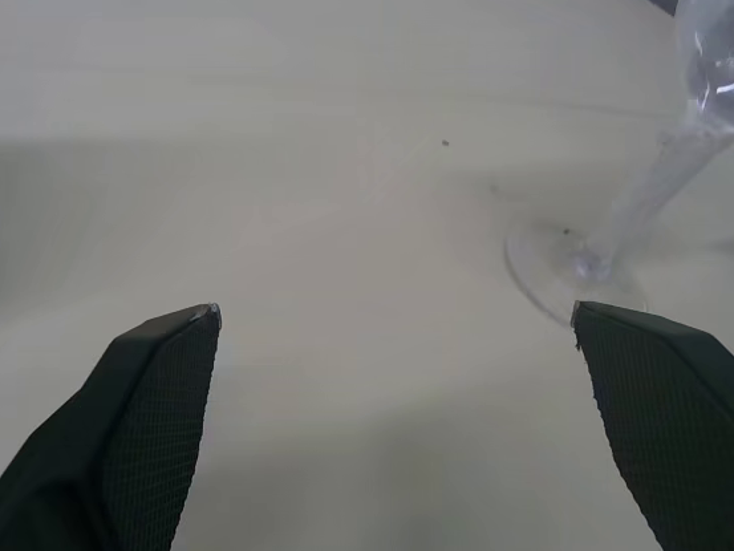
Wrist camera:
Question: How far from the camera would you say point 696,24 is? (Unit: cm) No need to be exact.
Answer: Point 696,24 sits about 16cm away.

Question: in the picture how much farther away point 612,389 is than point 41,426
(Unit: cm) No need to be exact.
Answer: Something like 3cm.

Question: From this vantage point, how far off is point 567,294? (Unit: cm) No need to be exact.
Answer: About 22cm from the camera.

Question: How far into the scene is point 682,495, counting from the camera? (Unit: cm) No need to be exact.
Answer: Roughly 7cm.

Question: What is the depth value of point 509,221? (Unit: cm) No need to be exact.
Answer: Roughly 24cm from the viewpoint.

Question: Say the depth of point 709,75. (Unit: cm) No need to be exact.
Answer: Estimated at 16cm.

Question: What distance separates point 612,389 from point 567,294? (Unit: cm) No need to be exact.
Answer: They're about 14cm apart.

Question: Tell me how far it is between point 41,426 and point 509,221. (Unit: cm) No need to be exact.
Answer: The distance is about 21cm.

